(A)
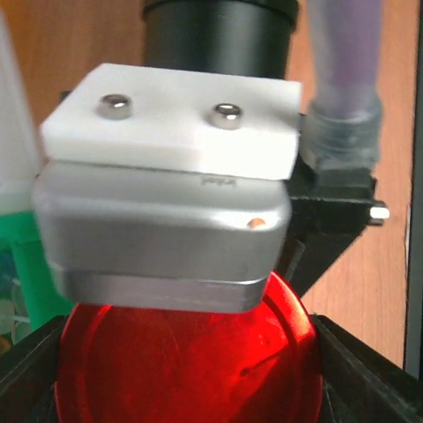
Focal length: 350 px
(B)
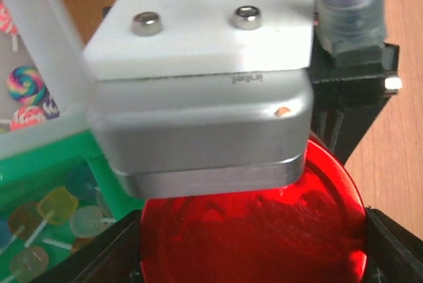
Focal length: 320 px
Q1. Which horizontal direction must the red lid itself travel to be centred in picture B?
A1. left

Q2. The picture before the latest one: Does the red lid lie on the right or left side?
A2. left

